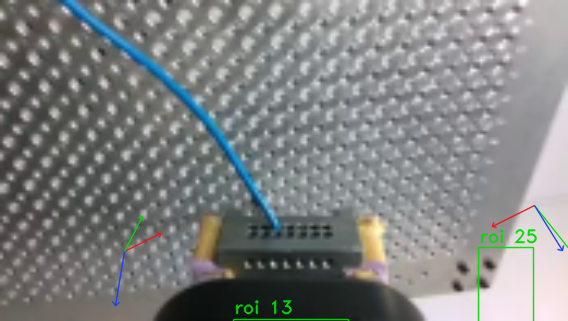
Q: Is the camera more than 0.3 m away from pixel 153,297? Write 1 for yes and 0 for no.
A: 1
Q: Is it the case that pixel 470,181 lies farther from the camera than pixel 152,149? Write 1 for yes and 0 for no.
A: 1
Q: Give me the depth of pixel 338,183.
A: approx. 0.355 m
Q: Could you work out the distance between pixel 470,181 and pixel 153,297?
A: approx. 0.324 m
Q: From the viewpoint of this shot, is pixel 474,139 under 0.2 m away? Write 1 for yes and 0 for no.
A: 0
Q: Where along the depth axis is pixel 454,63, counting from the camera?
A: approx. 0.300 m
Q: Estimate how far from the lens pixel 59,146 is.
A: approx. 0.305 m
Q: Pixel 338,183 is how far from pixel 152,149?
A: approx. 0.159 m
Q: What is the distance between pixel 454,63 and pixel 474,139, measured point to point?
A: approx. 0.075 m
